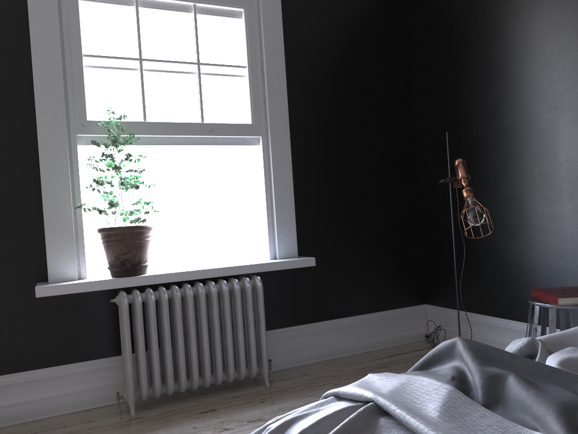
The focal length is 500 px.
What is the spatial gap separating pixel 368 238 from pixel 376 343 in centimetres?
95

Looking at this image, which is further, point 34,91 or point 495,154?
point 495,154

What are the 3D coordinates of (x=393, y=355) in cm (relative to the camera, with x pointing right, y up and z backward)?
(89, -110, -429)

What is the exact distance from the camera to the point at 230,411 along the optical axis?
327 cm

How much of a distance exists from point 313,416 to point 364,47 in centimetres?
381

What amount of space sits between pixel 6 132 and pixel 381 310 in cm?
332

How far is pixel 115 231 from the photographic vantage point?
3310 millimetres

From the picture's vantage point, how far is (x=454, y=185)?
11.3 ft

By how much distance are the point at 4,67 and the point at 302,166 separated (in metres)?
2.28

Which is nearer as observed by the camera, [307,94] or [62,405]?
[62,405]

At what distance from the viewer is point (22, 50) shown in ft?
11.1

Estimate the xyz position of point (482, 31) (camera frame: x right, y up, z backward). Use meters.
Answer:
(1.53, 1.55, -3.97)

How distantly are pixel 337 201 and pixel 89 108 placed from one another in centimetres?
213

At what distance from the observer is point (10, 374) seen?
131 inches

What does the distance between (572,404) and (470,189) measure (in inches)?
85.9

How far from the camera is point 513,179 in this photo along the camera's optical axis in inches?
150

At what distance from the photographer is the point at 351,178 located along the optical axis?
4475mm

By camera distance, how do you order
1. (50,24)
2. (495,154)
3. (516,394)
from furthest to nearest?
(495,154) → (50,24) → (516,394)

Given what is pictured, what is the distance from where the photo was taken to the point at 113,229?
10.8 ft

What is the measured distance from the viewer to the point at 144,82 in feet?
11.9

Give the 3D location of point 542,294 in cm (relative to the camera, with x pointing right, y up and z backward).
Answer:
(145, -39, -286)

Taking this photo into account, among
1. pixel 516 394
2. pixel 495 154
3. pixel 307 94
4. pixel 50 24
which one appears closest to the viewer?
pixel 516 394

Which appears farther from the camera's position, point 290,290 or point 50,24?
point 290,290
